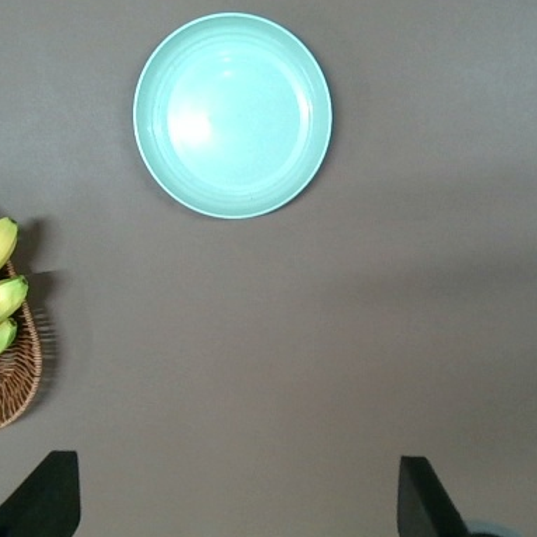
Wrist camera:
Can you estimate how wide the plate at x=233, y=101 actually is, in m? 0.200 m
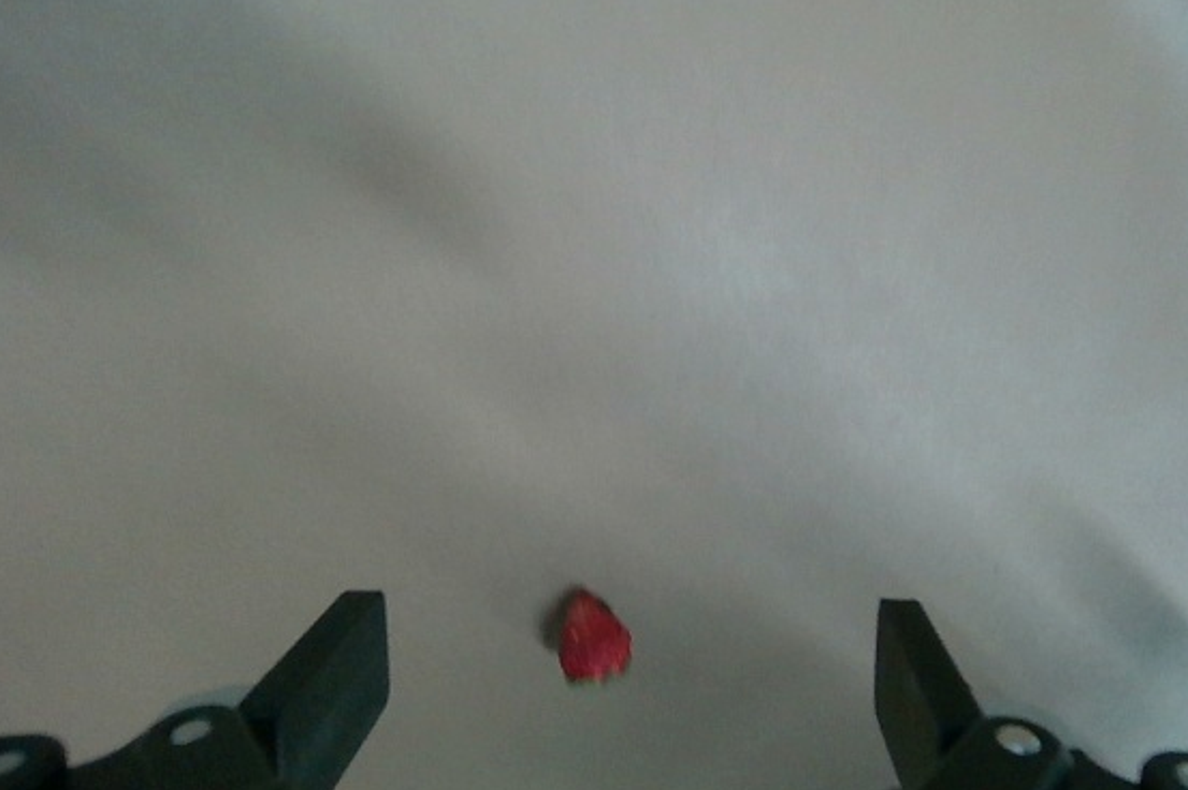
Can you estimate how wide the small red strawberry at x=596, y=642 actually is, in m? 0.031 m
